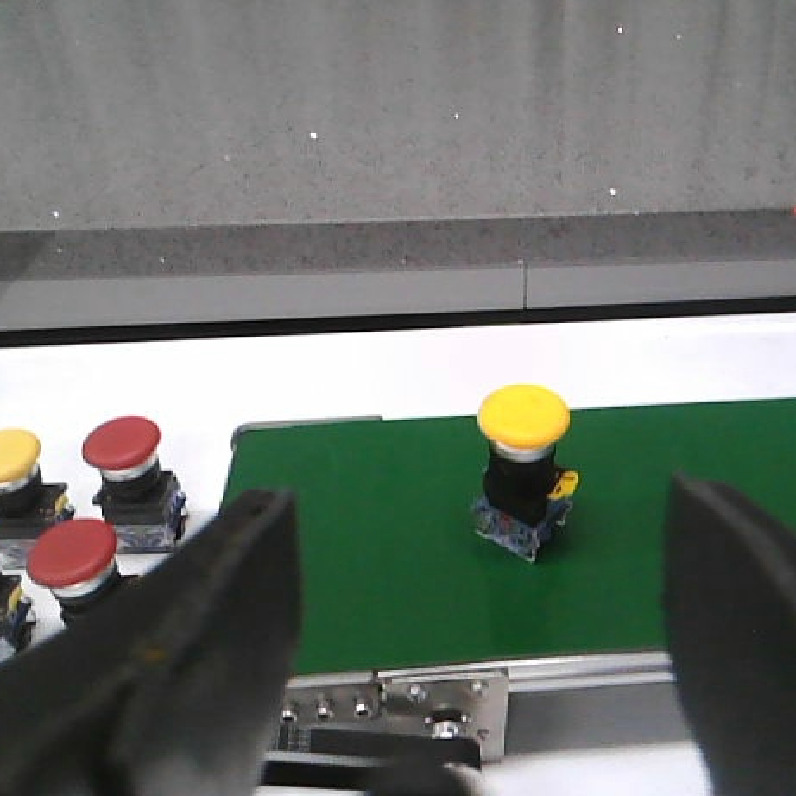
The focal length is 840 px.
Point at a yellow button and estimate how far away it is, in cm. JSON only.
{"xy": [524, 416], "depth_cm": 34.8}
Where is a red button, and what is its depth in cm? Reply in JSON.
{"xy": [125, 441], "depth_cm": 43.5}
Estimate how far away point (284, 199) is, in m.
0.61
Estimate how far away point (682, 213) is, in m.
0.59
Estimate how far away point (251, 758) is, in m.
0.09
